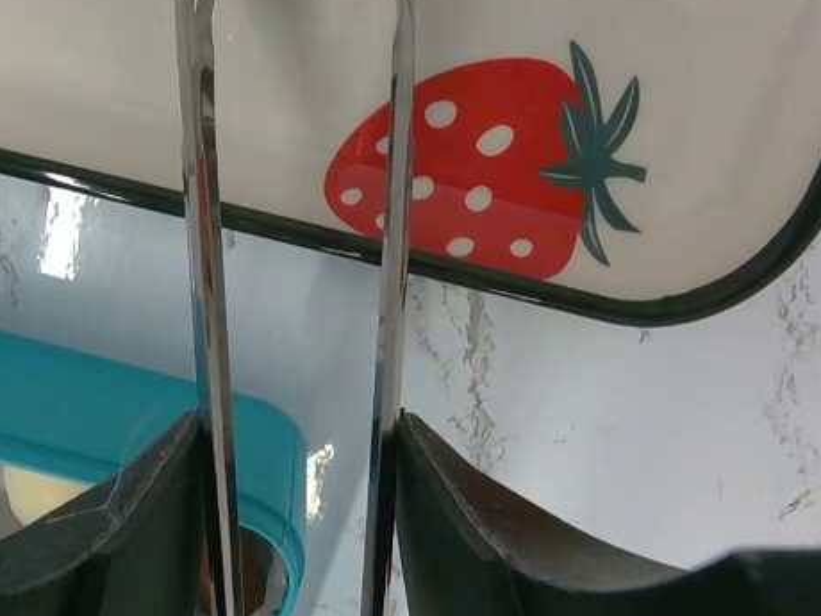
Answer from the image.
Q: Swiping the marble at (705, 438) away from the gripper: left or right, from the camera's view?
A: Right.
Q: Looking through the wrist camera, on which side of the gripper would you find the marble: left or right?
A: Right.
